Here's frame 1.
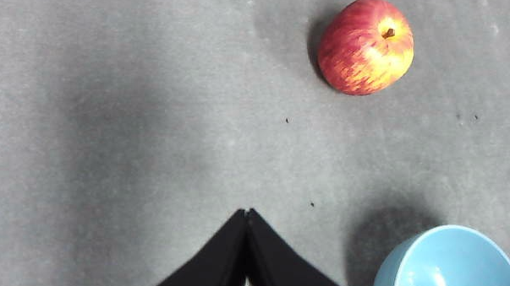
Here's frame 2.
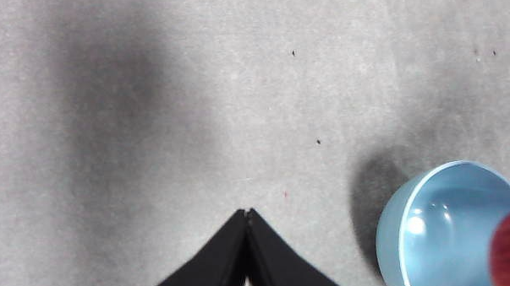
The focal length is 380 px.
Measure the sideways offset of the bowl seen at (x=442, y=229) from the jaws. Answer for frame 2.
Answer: right 0.158 metres
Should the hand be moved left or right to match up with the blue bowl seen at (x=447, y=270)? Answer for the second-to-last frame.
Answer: right
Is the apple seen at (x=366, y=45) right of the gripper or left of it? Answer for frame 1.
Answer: right
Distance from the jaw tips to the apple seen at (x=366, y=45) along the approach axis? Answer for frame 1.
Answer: 0.195 metres
